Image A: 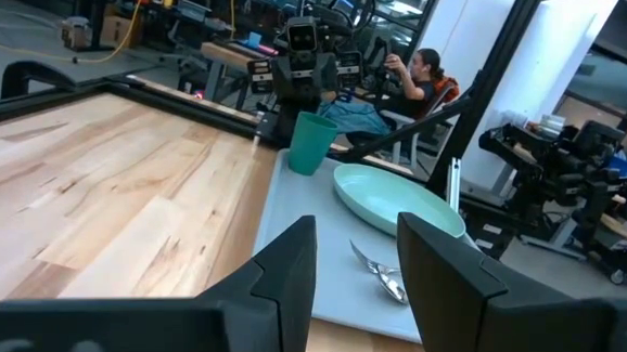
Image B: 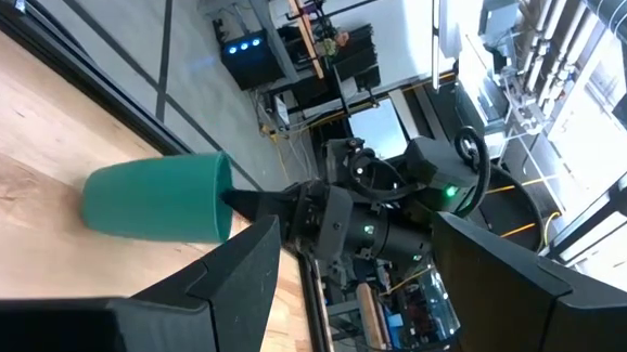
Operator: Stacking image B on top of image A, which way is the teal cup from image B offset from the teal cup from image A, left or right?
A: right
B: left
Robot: B
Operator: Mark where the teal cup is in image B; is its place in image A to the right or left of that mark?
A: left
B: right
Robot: B
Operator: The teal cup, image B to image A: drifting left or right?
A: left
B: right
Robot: B
